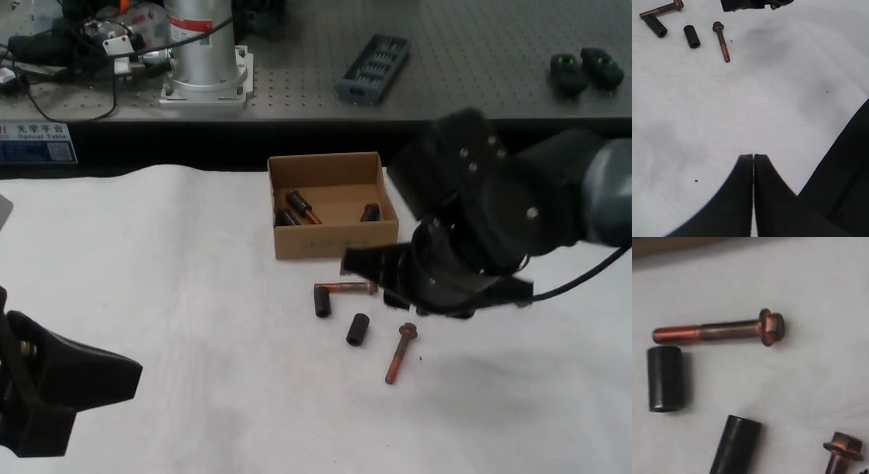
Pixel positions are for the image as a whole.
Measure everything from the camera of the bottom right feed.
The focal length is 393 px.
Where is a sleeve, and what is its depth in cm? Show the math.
Position in the image: (735, 448)
Edge pixels: (718, 446), (752, 458)
Size in the image = √((752 − 718)² + (458 − 446)²) = 36 px
Real size ≈ 1.8 cm
Depth = focal length × real size / size in the image = 393 × 1.8 / 36 = 19.6 cm
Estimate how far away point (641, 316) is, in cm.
22.9
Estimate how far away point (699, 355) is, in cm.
21.7
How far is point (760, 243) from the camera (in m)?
0.225
